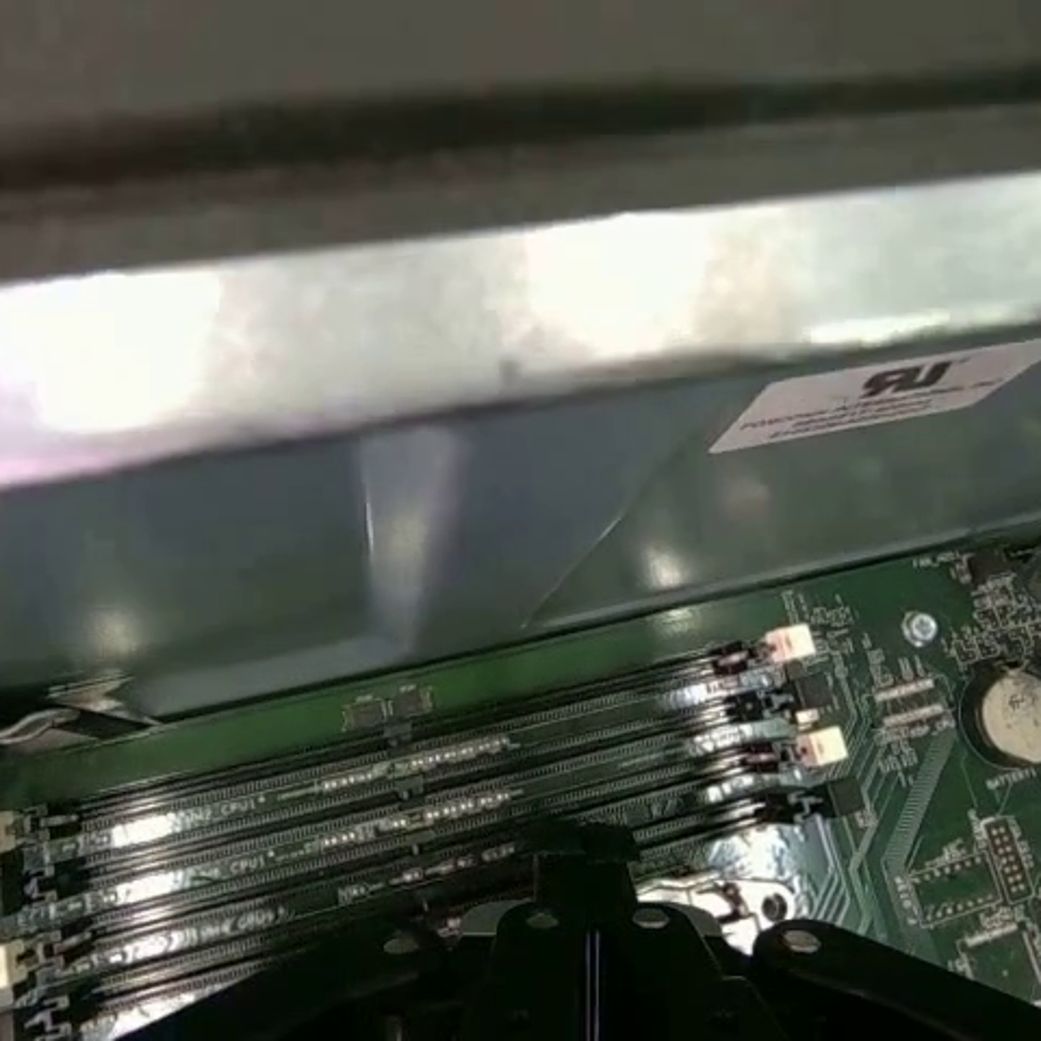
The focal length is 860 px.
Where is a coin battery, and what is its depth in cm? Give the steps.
Position in the image: (1016, 712)
Endpoints: (991, 762), (1034, 675)
Size in pixels = √((1034 − 991)² + (762 − 675)²) = 97 px
Real size ≈ 2.2 cm
Distance = focal length × real size ÷ size in pixels = 860 × 2.2 ÷ 97 = 19.5 cm
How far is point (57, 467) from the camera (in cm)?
2.7
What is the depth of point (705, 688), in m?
0.181
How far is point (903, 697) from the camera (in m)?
0.191
